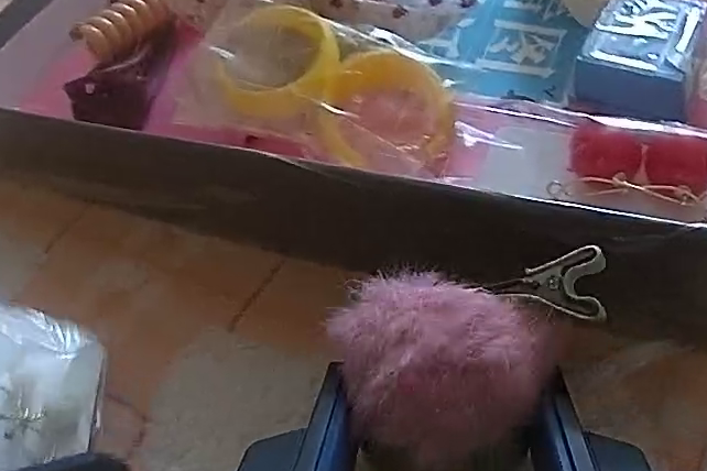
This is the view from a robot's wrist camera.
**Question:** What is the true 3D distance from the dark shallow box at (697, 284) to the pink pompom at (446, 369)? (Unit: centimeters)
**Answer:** 5.1 centimeters

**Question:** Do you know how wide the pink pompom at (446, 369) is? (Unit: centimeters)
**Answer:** 3.7 centimeters

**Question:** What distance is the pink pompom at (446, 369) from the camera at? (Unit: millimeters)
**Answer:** 103 millimeters

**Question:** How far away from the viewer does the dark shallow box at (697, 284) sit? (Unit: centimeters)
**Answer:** 11.9 centimeters

